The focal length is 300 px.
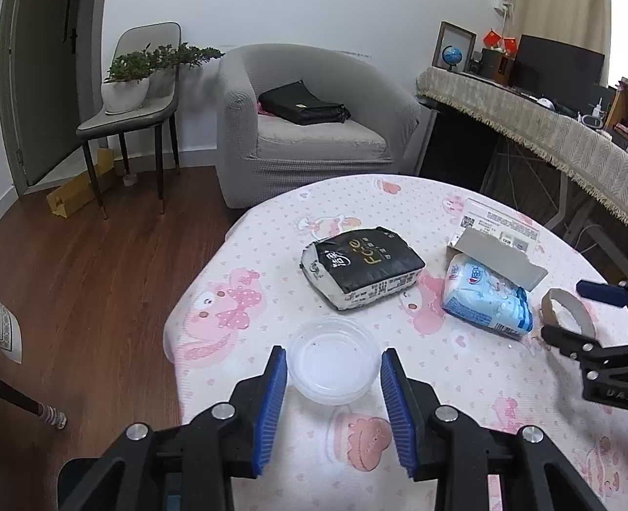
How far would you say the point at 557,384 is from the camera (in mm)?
149

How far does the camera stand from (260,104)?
117.3 centimetres

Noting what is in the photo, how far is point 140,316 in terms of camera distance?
29.77 inches

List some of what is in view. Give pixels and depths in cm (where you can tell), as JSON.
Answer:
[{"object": "blue tissue pack", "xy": [484, 297], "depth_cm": 18.1}, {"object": "long sideboard", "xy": [556, 137], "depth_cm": 68.7}, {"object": "clear plastic lid", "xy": [333, 365]}, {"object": "grey armchair", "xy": [306, 126], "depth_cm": 103.1}, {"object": "black packet", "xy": [365, 266], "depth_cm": 18.5}]

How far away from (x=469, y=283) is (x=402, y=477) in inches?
5.45

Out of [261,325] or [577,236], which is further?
[577,236]

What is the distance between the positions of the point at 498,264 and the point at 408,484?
16.5cm

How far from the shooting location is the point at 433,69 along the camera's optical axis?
1.293 m

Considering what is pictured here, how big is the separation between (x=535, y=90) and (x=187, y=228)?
1.792m

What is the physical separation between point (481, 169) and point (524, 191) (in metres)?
0.300

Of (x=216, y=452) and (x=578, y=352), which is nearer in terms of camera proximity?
(x=216, y=452)

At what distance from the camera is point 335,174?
1038 mm

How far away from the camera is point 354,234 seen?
216 millimetres

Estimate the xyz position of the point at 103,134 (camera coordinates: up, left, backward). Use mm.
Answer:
(481, 814, -873)

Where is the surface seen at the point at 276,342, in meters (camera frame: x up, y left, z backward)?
(-0.049, 0.022, -0.164)

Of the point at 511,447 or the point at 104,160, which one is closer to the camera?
the point at 511,447

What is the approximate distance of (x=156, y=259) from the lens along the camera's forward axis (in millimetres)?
943

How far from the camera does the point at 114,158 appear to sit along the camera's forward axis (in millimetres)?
1316
